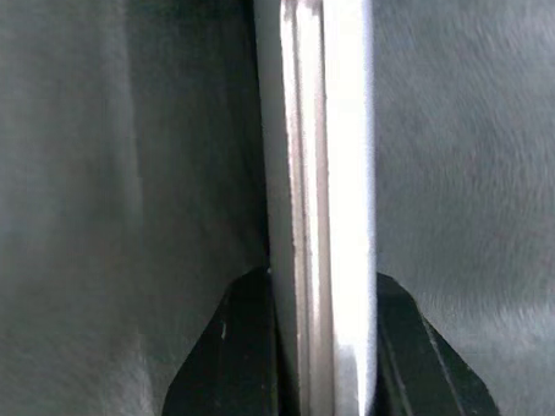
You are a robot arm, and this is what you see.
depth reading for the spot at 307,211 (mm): 59
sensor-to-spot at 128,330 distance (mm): 89
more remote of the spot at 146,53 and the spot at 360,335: spot at 146,53
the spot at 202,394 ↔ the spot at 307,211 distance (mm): 27
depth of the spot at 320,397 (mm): 61
